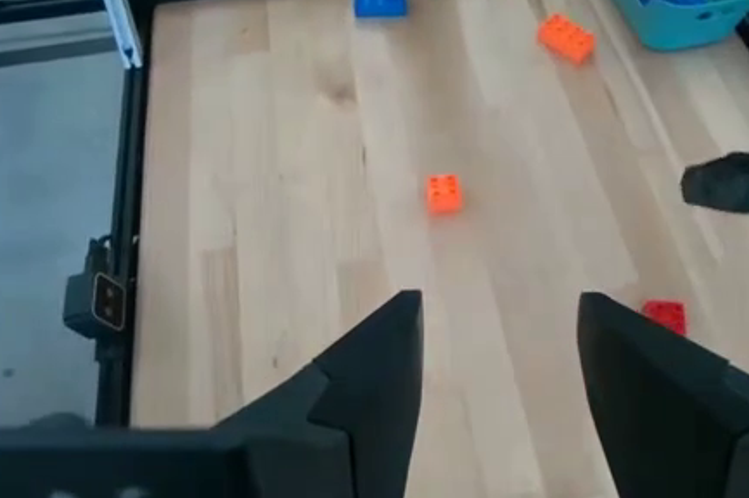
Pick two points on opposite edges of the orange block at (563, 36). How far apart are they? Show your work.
Real size ≈ 7.0 cm
Edges: (542, 23), (590, 54)
Size in pixels = √((590 - 542)² + (54 - 23)²) = 57 px
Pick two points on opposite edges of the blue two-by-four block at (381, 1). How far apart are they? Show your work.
Real size ≈ 6.7 cm
Edges: (353, 1), (407, 1)
Size in pixels = 407 - 353 = 54 px
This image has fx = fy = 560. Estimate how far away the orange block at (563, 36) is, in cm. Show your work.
Depth = focal length × real size / size in pixels = 560 × 7.0 / 57 = 68.8 cm
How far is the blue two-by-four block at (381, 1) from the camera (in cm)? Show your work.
Depth = focal length × real size / size in pixels = 560 × 6.7 / 54 = 69.5 cm
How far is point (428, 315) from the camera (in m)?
0.525
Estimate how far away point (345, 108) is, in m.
0.641
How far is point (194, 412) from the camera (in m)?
0.484
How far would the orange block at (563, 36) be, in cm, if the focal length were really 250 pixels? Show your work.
Depth = focal length × real size / size in pixels = 250 × 7.0 / 57 = 30.7 cm
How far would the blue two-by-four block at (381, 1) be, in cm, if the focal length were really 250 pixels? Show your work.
Depth = focal length × real size / size in pixels = 250 × 6.7 / 54 = 31.0 cm
